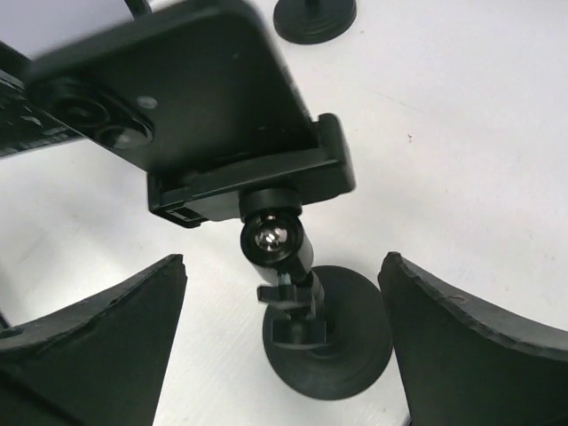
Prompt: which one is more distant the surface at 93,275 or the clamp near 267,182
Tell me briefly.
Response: The more distant is the surface at 93,275.

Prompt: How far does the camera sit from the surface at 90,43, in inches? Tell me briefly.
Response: Somewhere near 3.8 in.

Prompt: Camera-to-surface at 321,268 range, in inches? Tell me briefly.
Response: 13.6 in from the camera.

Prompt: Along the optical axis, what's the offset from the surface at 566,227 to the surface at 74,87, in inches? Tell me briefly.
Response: Estimated -9.1 in.

